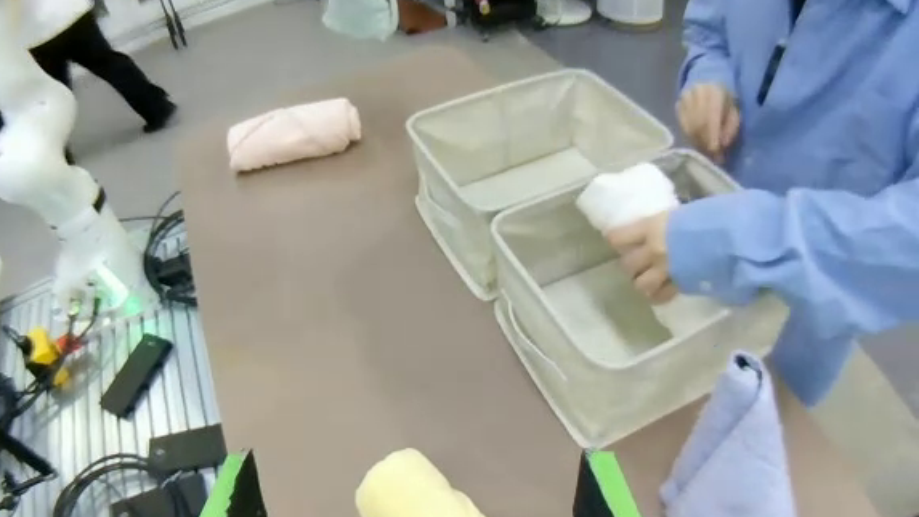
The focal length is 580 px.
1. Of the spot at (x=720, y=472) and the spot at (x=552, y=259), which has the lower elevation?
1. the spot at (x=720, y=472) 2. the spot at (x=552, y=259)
2
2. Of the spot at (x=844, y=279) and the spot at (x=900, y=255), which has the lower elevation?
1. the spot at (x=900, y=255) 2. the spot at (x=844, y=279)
2
